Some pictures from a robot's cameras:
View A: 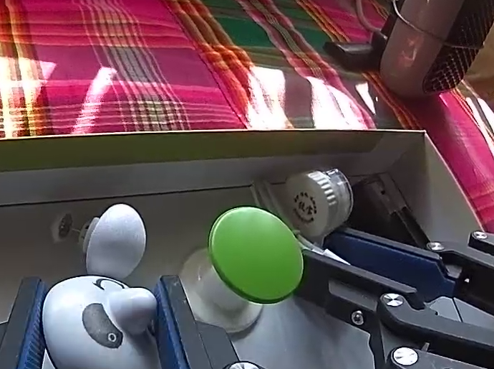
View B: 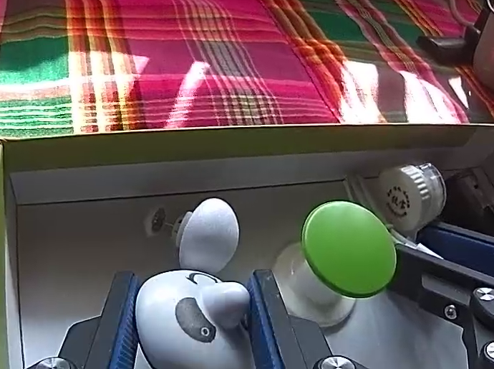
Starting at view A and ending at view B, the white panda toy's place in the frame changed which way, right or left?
right

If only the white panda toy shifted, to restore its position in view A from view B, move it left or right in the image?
left

